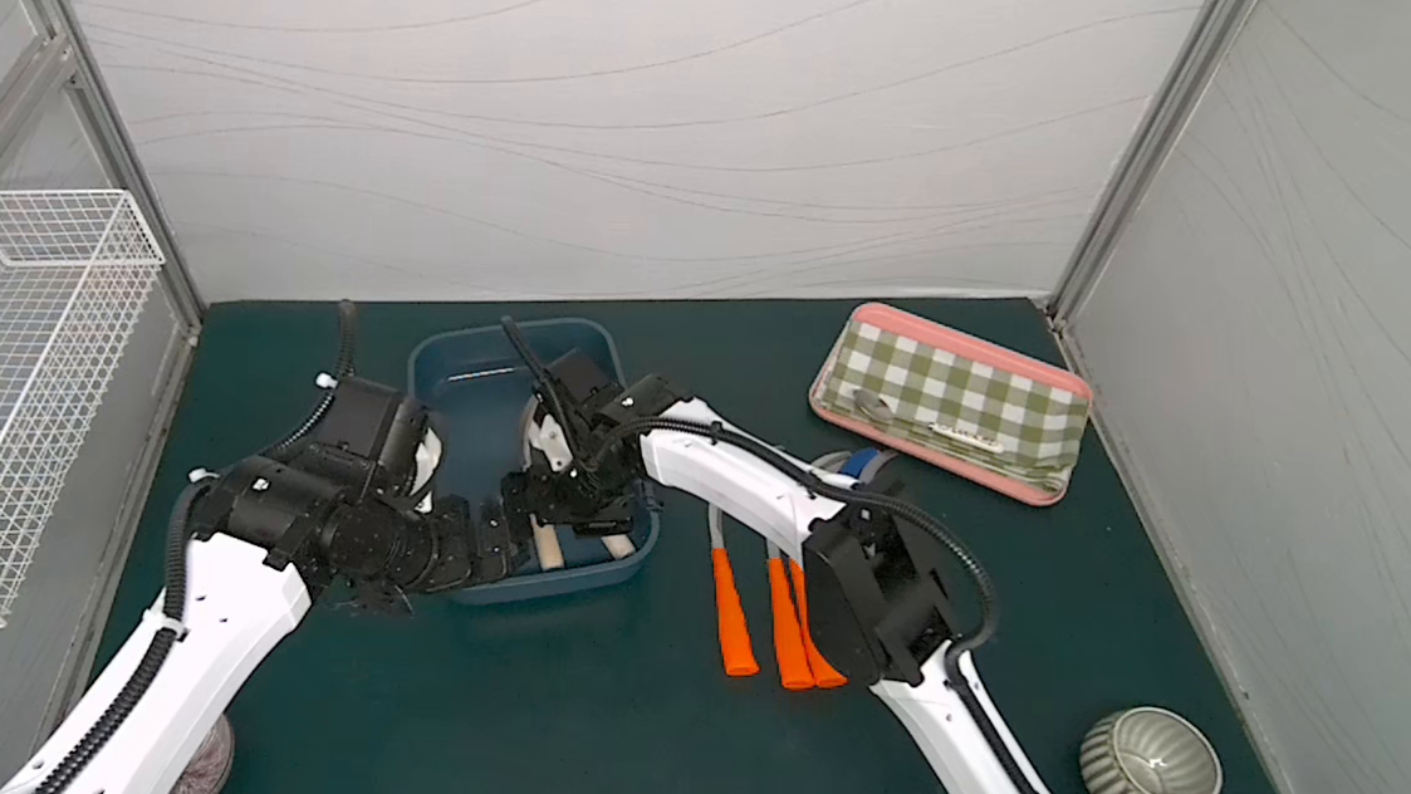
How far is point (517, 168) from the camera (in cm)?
110.9
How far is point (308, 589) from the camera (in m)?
0.519
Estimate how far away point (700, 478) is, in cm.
71.7
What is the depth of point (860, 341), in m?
1.182
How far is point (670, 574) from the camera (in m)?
0.981
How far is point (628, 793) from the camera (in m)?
0.839
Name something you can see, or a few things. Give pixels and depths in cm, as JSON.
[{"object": "pink tray with checkered cloth", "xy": [993, 415], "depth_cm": 112.0}, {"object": "pink striped bowl", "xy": [207, 773], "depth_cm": 83.6}, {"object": "grey ribbed mug", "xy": [1156, 770], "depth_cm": 84.7}]
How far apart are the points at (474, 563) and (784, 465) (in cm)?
23.9
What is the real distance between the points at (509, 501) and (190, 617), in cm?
44.5
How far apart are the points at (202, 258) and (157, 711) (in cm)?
88.9
